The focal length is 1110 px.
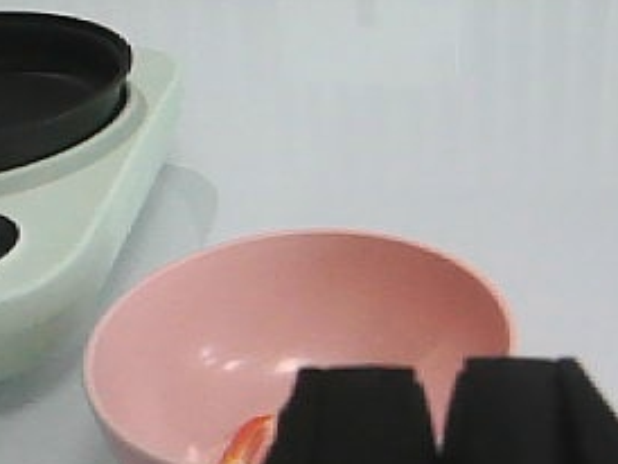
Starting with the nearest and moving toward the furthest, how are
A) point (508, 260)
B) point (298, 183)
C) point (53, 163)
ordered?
point (53, 163) → point (508, 260) → point (298, 183)

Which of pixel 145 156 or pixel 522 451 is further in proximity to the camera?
pixel 145 156

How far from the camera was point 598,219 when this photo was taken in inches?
21.02

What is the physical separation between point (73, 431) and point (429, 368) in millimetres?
130

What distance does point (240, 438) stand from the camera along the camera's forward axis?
382 mm

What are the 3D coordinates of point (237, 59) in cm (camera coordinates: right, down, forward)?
(-4.8, -11.5, 74.3)

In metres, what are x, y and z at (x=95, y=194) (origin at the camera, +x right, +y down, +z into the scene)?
(-0.083, -0.015, 0.444)

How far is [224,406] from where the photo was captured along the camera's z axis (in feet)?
1.28

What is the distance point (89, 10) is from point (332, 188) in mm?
352

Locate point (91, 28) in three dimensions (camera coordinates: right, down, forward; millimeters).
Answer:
(-109, -103, 565)

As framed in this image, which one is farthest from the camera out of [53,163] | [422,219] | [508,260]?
[422,219]

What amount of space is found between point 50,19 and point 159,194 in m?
0.11

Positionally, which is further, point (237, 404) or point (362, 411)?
point (237, 404)

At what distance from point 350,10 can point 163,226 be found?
0.34m

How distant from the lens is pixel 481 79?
0.70m

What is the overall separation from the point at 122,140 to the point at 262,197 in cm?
10.0

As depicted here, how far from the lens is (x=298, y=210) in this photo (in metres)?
0.55

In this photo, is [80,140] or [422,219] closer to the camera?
[80,140]

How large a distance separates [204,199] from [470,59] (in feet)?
0.81

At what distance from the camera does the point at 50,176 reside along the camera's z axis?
458 millimetres

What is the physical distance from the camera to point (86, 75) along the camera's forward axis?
0.56 meters

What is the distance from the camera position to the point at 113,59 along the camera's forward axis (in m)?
0.54

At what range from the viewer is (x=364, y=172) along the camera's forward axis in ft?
1.93
